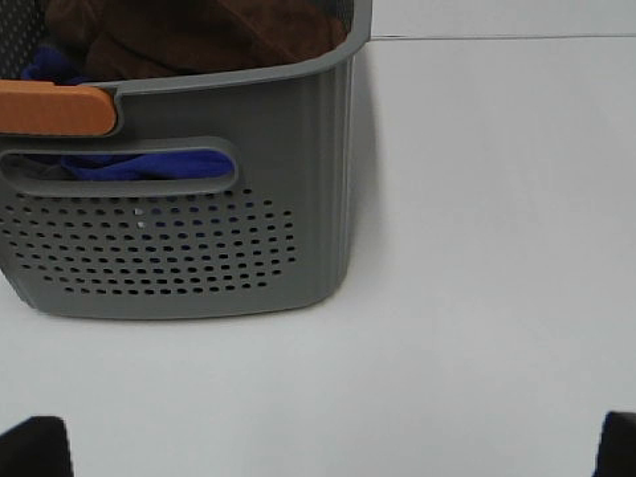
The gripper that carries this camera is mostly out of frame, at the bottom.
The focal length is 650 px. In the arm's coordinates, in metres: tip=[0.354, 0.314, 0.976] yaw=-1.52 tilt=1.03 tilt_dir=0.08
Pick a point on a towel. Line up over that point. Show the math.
Towel: at (206, 32)
Where the gripper would land: below the image
Error right in the image ~ -0.096 m
Error up in the image ~ 0.388 m
Image right, in the arm's axes = (cos(yaw), sin(yaw)) = (cos(-1.52), sin(-1.52)) = (0.051, -0.999)
Image up, in the arm's axes = (-sin(yaw), cos(yaw)) = (0.999, 0.051)
Move = error right * image right + error up * image up = -0.096 * (0.051, -0.999) + 0.388 * (0.999, 0.051) = (0.383, 0.116) m
New position = tip + move = (0.354, 0.314) + (0.383, 0.116) = (0.737, 0.430) m
Length of the move = sqrt(0.383**2 + 0.116**2) = 0.400 m
Already lined up (within 0.02 m)? 0.400 >= 0.02, so no
